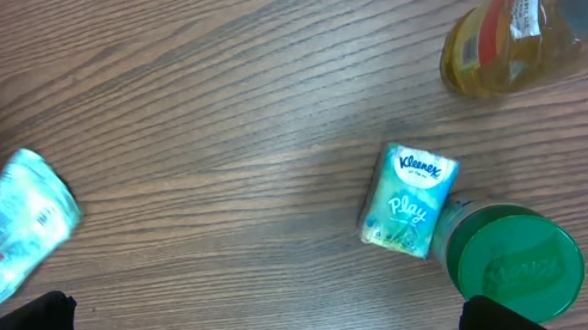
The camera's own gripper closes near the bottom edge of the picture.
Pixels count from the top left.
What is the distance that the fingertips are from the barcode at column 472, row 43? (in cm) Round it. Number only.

20

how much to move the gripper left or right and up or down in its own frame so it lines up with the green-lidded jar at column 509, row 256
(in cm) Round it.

right: 13 and down: 6

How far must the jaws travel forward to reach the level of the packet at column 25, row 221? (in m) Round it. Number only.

0.21

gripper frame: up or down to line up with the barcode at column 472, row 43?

up

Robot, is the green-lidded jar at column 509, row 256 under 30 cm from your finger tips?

Yep.

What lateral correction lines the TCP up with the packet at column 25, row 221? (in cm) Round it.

left: 22

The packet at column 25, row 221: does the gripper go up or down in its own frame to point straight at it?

down

